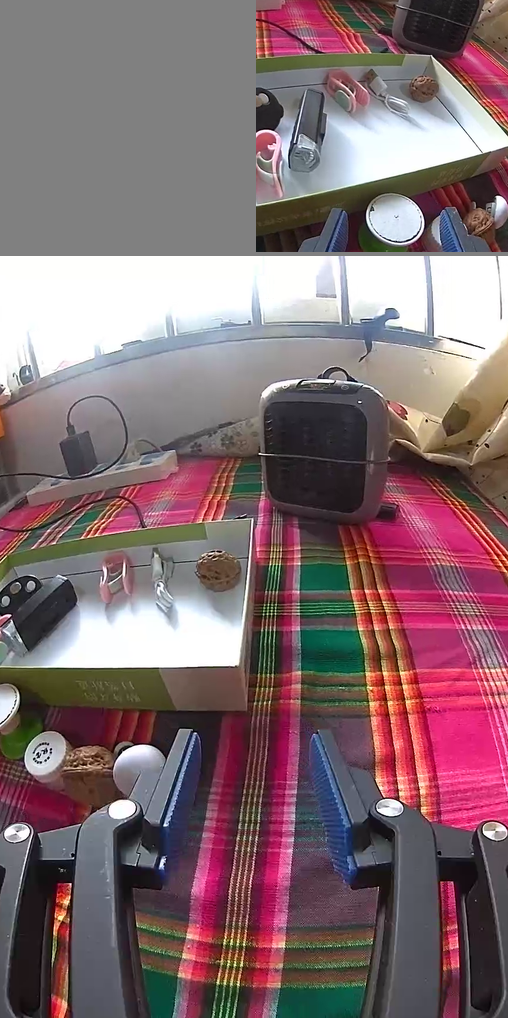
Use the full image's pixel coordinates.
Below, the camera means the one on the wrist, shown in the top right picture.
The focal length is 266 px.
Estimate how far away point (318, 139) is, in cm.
17.8
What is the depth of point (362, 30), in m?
0.386
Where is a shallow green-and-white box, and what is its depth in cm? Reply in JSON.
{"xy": [350, 195], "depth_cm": 14.9}
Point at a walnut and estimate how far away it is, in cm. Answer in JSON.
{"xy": [423, 88], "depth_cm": 26.4}
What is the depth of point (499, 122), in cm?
31.0
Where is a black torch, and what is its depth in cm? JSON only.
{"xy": [307, 130], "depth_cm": 17.2}
